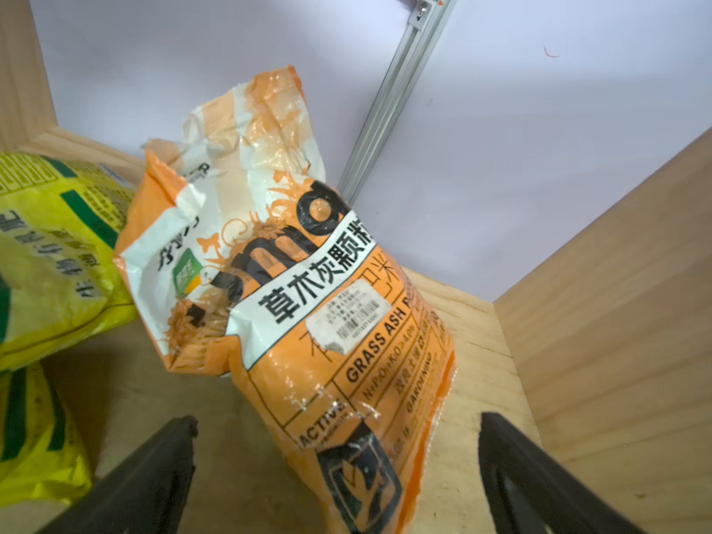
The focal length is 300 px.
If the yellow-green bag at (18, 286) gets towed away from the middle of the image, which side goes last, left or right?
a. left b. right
b. right

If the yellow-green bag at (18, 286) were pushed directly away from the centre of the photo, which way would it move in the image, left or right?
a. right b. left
b. left

